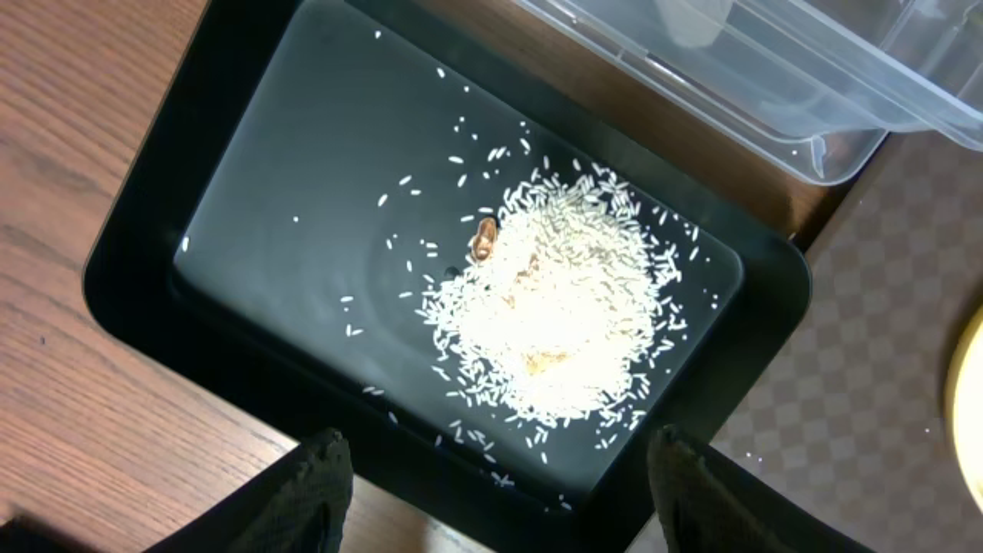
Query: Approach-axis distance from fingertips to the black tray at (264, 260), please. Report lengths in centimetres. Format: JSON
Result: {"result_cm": 16}
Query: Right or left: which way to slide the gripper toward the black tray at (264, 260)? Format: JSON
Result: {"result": "left"}
